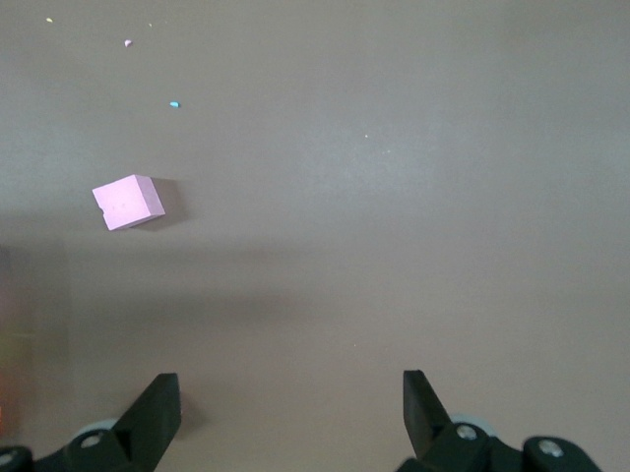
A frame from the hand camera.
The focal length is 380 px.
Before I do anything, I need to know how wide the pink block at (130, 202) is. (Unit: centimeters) 7.2 cm
